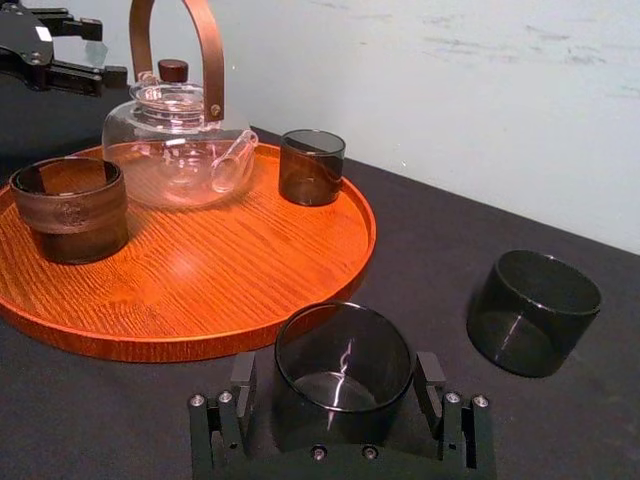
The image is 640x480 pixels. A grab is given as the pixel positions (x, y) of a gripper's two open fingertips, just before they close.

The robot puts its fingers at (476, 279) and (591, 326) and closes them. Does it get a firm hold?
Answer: Yes

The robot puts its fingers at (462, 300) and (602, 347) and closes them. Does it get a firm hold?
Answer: Yes

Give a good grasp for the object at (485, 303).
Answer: [[469, 280], [597, 346]]

